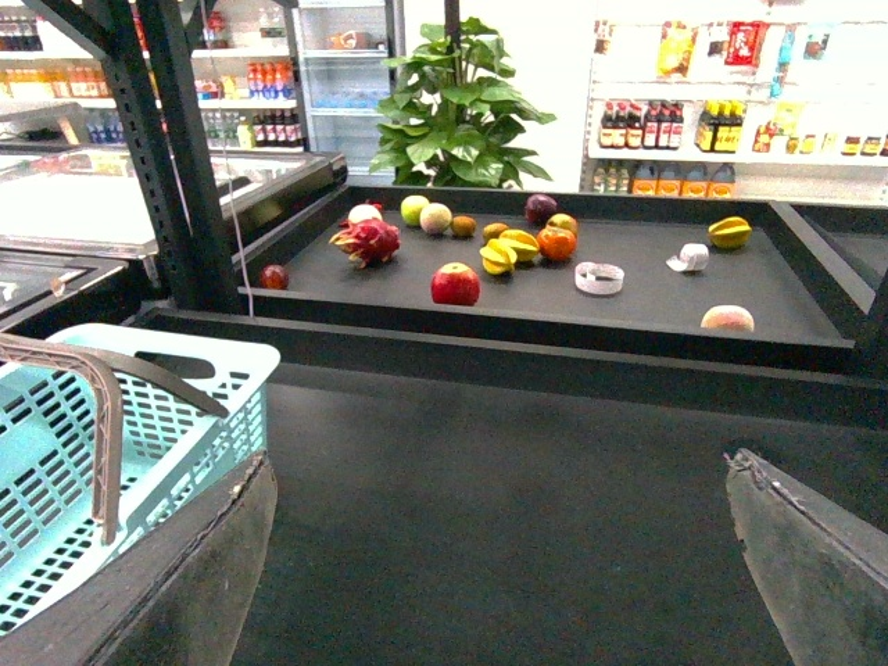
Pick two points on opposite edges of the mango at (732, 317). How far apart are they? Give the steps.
Actual span ≈ 7.2 cm
Endpoints: (704, 316), (752, 319)
Span in pixels = √((752 - 704)² + (319 - 316)²) = 48 px
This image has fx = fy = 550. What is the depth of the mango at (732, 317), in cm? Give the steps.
Depth = focal length · actual span / span in pixels = 550 · 7.2 / 48 = 82.5 cm
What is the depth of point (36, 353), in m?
0.40
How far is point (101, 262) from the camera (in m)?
0.89
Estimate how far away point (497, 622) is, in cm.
51.1
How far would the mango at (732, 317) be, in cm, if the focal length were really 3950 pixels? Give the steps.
Depth = focal length · actual span / span in pixels = 3950 · 7.2 / 48 = 592.5 cm
